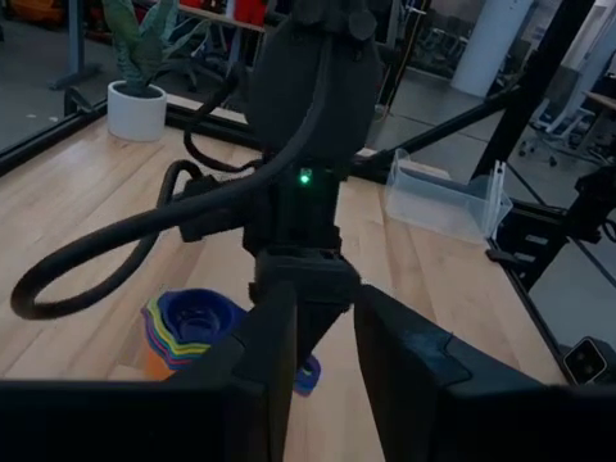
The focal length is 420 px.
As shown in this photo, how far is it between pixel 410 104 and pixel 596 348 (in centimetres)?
418.8

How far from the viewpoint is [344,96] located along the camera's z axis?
0.198 metres

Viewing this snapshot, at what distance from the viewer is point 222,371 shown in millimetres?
60

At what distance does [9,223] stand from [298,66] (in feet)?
1.358

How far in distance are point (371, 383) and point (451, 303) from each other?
19.43 inches

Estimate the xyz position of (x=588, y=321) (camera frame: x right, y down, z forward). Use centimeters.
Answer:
(150.1, 48.5, 224.8)

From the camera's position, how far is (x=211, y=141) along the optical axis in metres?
0.772

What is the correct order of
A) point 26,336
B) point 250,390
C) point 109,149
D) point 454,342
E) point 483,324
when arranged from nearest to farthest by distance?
point 250,390
point 454,342
point 26,336
point 483,324
point 109,149

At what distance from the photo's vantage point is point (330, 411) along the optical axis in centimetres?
36.1

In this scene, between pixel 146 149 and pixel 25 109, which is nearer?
pixel 146 149

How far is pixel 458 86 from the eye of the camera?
5.079 m

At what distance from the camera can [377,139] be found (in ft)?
10.910

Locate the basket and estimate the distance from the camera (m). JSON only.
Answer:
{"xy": [447, 205], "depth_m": 0.744}

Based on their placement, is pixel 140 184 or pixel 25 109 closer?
pixel 140 184

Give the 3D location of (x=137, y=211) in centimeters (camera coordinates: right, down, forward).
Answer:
(-22.0, -2.6, 52.9)

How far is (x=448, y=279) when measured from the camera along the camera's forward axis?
59.8 cm

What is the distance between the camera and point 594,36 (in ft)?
14.777

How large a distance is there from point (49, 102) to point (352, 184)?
257.8 centimetres
